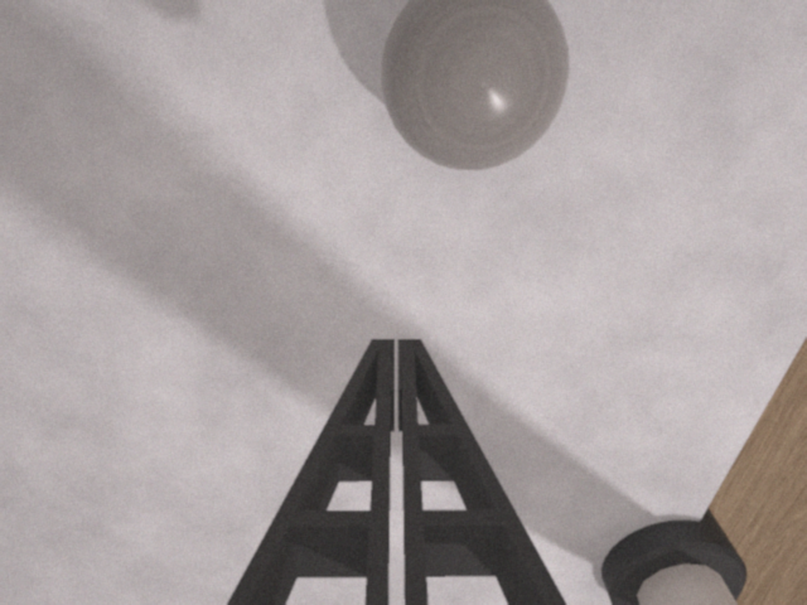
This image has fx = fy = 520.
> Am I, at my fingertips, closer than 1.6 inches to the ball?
Nope.
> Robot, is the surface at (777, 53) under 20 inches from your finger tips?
Yep.
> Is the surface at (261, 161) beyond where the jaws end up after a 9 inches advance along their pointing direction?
Nope.
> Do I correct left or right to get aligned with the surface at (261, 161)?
Left.
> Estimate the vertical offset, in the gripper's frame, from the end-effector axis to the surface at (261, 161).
Up: 0.3 inches.
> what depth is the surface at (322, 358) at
11.2 inches.
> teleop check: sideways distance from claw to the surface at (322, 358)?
Left: 1.6 inches.
